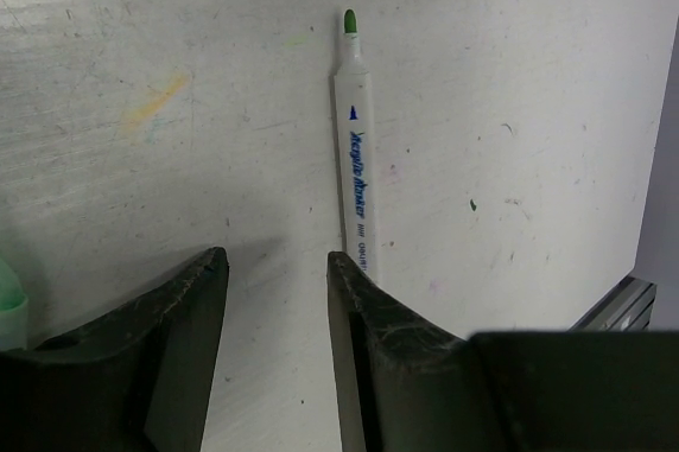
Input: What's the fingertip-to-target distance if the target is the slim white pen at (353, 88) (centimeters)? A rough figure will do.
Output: roughly 7 centimeters
